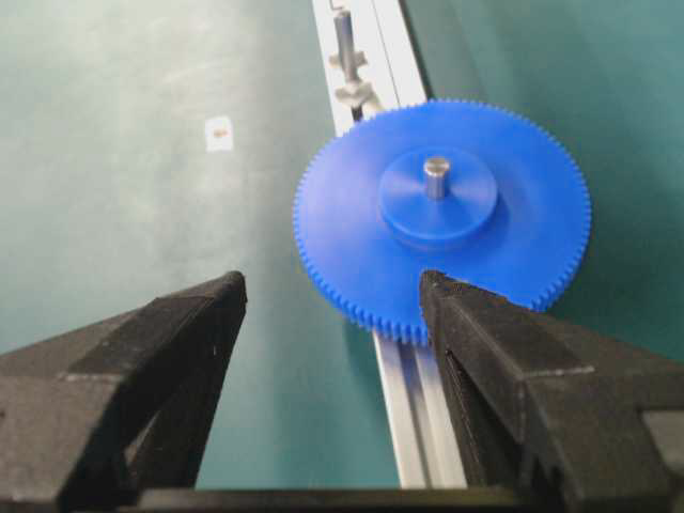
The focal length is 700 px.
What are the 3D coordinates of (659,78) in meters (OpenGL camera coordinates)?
(0.211, 0.124, -0.455)

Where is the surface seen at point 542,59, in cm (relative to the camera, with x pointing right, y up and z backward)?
(14.1, 14.3, -47.8)

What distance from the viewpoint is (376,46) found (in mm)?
478

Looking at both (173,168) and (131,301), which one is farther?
(173,168)

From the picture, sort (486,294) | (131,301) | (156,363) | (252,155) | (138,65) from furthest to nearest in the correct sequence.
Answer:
(138,65)
(252,155)
(131,301)
(486,294)
(156,363)

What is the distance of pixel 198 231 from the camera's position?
1.417ft

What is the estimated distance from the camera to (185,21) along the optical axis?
0.550m

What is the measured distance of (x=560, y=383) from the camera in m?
0.084

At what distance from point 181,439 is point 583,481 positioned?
7.1cm

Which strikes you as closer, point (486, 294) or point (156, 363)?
point (156, 363)

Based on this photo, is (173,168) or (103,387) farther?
(173,168)

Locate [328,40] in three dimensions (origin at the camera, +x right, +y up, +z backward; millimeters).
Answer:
(-6, 162, -495)

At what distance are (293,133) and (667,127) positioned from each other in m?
0.238

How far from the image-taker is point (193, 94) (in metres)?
0.500

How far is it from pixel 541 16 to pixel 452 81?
9.1 centimetres

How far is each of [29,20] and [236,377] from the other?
0.391 metres

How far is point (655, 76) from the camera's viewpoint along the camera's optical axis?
457mm

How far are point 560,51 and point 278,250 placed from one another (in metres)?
0.244

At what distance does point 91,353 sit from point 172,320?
0.019m

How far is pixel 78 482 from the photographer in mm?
80

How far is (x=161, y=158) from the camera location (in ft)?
1.541

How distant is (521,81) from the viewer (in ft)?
1.538

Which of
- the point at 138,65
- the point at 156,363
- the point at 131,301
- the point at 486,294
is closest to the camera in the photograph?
the point at 156,363
